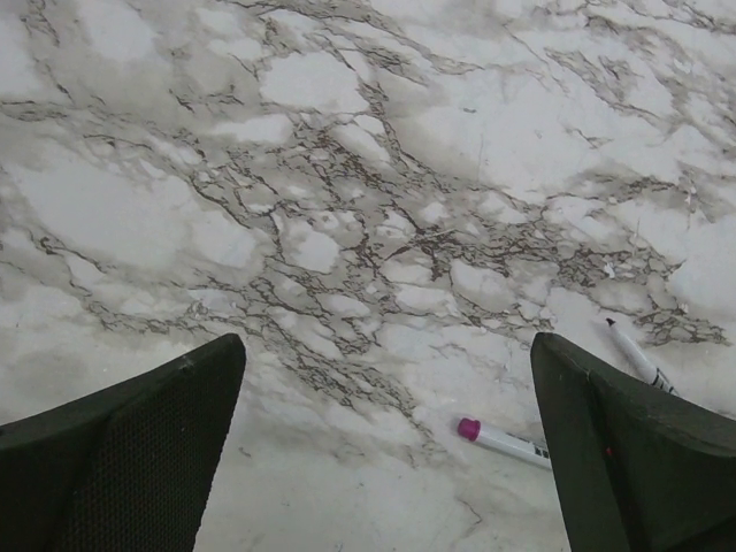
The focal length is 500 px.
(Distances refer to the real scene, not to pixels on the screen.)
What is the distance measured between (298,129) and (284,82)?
0.096 ft

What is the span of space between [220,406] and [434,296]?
15.0 cm

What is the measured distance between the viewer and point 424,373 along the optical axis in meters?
0.249

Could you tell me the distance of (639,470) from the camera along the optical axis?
77mm

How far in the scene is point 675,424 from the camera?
0.075 metres

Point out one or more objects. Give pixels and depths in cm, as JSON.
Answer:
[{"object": "pink-ended pen", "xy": [500, 439], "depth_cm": 23.8}, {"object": "dark-tipped pen", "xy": [638, 355], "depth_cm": 27.3}]

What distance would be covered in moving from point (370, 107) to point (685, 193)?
8.42 inches

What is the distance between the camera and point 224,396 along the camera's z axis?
0.136 m

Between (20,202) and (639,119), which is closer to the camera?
(20,202)

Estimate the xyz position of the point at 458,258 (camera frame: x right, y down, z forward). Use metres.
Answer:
(0.050, -0.010, 0.269)

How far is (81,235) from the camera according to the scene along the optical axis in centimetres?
23.8

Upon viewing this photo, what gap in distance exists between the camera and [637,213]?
0.299 m

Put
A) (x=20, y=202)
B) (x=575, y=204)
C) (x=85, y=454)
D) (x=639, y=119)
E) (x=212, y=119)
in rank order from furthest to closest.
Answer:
1. (x=639, y=119)
2. (x=575, y=204)
3. (x=212, y=119)
4. (x=20, y=202)
5. (x=85, y=454)

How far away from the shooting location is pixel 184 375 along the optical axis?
0.112 m

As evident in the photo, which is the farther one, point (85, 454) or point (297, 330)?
point (297, 330)

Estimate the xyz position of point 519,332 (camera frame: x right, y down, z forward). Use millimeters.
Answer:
(82, 31, 264)

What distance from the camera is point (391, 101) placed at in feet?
0.942

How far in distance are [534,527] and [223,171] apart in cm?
23.6
